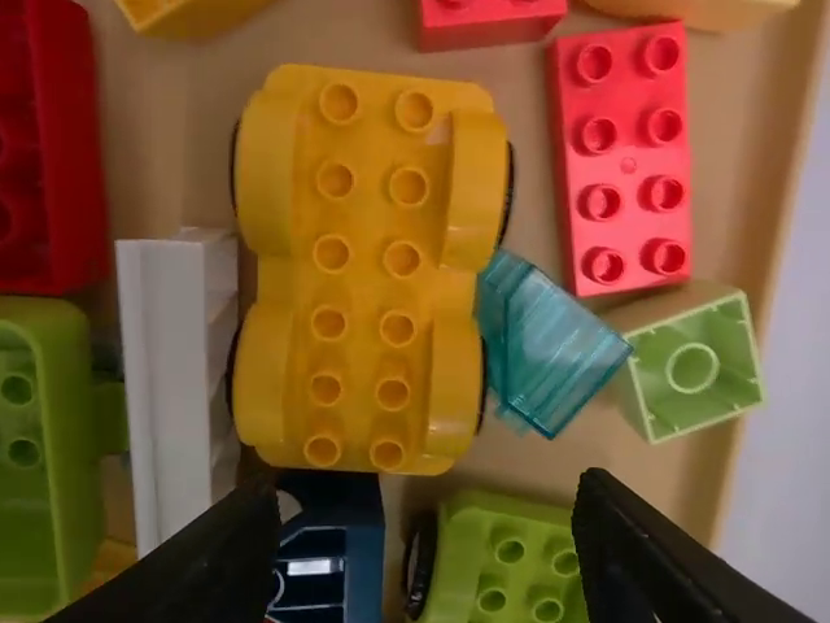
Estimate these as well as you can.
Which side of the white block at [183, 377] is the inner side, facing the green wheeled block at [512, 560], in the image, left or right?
Right
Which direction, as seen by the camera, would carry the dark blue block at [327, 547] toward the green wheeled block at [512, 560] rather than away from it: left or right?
Right
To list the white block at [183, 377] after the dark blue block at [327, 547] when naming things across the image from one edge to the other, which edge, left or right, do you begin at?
Right
